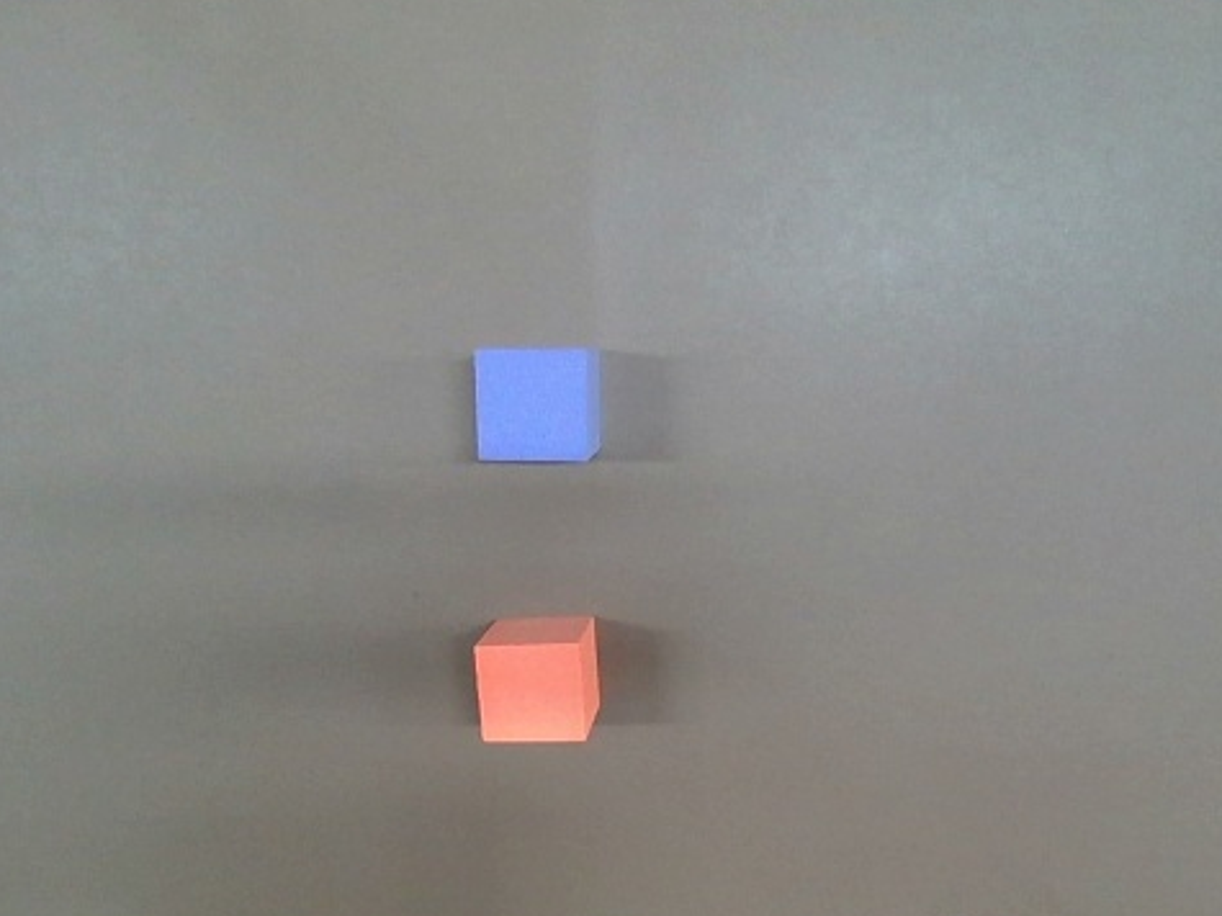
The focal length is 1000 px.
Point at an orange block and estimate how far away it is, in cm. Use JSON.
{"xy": [538, 662], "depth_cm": 57.5}
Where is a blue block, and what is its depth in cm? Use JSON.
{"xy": [538, 392], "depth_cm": 53.4}
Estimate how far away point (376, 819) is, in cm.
67.1
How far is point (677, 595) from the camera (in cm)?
62.2
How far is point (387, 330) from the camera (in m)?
0.59
